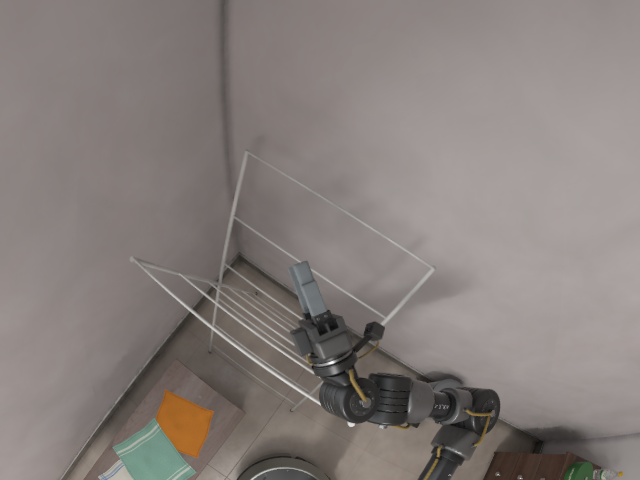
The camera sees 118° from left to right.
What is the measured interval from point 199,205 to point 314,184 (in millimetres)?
526

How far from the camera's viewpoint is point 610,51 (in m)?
0.298

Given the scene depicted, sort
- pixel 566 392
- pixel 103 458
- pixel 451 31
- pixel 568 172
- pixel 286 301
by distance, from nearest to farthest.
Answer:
pixel 451 31 → pixel 568 172 → pixel 103 458 → pixel 566 392 → pixel 286 301

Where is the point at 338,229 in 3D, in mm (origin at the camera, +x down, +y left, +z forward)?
(-40, -70, 1177)

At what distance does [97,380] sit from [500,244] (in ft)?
5.700

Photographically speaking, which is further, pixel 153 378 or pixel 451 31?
pixel 153 378

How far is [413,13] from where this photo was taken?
1.579ft

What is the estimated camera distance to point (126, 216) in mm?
861

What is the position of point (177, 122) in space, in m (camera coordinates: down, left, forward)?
(-0.361, 0.437, 0.839)

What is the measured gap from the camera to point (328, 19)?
1.916ft

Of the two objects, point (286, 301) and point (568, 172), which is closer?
point (568, 172)

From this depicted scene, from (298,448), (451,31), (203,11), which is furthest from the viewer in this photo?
(298,448)

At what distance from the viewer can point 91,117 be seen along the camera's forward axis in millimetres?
550

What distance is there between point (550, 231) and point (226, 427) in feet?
4.519

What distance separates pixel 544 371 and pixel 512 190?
980mm

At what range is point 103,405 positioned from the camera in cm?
125.5

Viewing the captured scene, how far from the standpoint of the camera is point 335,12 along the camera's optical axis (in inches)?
22.13

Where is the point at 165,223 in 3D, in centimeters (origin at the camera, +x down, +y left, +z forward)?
(-6.3, 59.0, 108.6)

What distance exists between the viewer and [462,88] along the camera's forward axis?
54.7cm

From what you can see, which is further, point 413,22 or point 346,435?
point 346,435

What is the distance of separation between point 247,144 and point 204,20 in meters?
0.506

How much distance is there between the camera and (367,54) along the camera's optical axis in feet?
1.995

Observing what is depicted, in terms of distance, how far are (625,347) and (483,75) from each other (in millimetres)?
1054
